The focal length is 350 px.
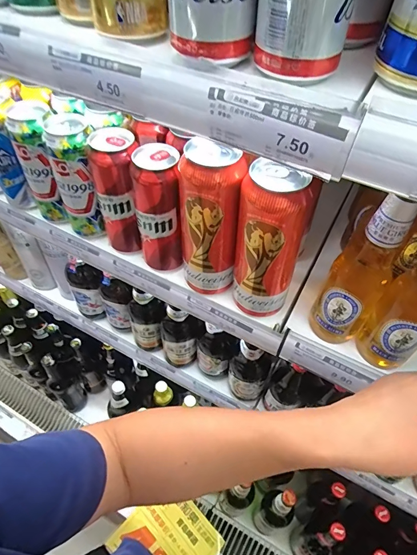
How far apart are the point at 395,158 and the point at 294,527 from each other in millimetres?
956

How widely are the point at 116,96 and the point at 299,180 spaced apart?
0.598 feet

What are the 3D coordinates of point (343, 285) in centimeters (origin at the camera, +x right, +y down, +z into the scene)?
(14.5, 0.8, 37.7)

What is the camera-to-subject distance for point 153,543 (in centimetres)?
91.4

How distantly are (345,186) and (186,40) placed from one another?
428 millimetres

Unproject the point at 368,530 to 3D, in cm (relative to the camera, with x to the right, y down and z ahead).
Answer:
(34.8, 54.9, 75.8)

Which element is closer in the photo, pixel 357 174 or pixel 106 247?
pixel 357 174

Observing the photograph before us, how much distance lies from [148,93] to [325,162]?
0.532 feet

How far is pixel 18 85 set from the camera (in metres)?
0.58

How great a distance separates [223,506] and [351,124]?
95.1 centimetres

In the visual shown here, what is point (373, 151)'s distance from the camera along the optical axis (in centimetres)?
23.3

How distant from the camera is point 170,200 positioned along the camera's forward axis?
0.43 meters

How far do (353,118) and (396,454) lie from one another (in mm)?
243

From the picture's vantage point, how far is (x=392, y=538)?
735 mm

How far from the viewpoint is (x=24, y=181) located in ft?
1.93

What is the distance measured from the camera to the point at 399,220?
0.30 metres

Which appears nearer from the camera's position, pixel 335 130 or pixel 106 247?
pixel 335 130

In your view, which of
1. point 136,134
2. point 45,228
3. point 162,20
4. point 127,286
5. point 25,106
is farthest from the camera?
point 127,286

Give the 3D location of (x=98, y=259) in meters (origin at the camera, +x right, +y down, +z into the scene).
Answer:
(-0.175, -0.029, 0.570)

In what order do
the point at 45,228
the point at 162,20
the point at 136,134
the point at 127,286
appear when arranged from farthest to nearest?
1. the point at 127,286
2. the point at 45,228
3. the point at 136,134
4. the point at 162,20

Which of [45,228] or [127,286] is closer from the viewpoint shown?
[45,228]

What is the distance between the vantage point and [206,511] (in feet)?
3.10

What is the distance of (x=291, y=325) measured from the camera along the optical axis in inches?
17.89
